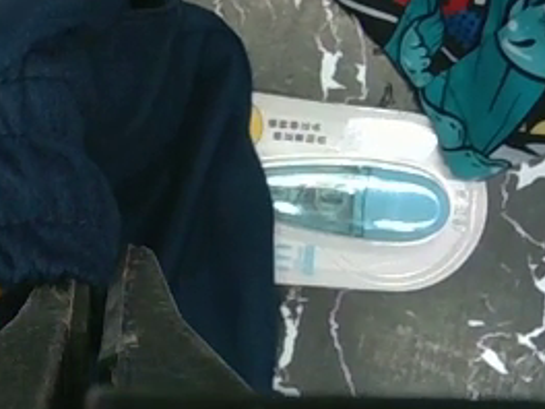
Relative to the camera, the point at (252, 362) sits at a depth of 35 centimetres.
The depth of the point at (362, 27) is 36 centimetres.
The camera sees the point at (488, 166) at a depth of 34 centimetres.
The real-world distance between the point at (405, 137) and the point at (488, 166) is approximately 4 centimetres.
